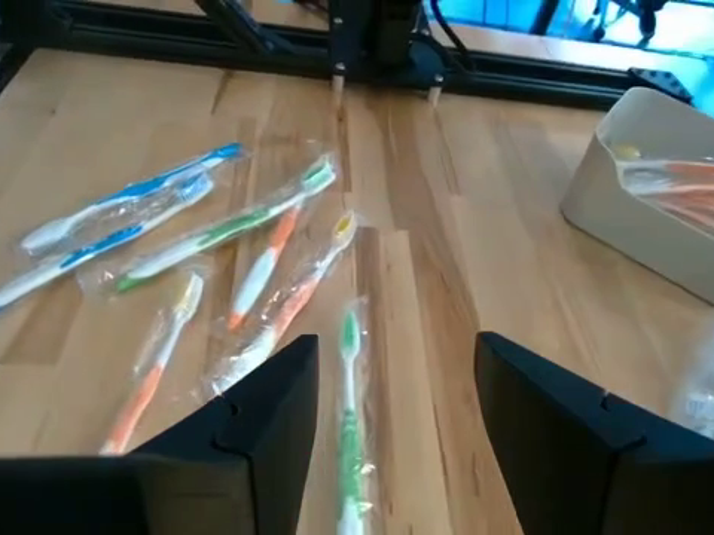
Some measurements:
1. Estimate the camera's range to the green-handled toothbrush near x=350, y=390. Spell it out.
Thirty centimetres
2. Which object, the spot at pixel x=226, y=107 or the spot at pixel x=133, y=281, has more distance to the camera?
The spot at pixel x=226, y=107
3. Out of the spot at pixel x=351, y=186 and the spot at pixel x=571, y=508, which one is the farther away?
The spot at pixel x=351, y=186
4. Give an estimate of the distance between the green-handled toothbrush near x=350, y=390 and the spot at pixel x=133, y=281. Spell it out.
Sixteen centimetres
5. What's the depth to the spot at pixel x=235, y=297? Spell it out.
Thirty-three centimetres
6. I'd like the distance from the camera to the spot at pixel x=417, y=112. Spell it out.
Fifty-one centimetres
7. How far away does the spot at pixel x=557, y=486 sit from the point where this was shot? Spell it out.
Seven centimetres
